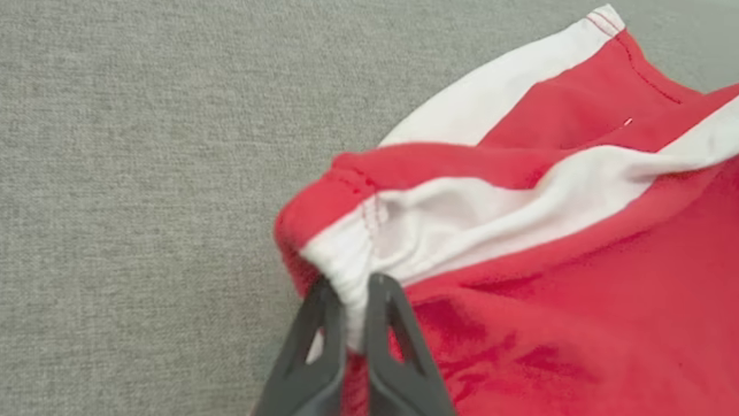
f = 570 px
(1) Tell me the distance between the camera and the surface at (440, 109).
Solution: 0.232 metres
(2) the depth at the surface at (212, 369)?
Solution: 0.147 metres
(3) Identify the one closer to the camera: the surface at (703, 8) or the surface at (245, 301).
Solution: the surface at (245, 301)
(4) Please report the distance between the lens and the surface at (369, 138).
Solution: 0.213 metres
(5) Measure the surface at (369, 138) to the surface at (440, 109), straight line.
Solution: 0.036 metres
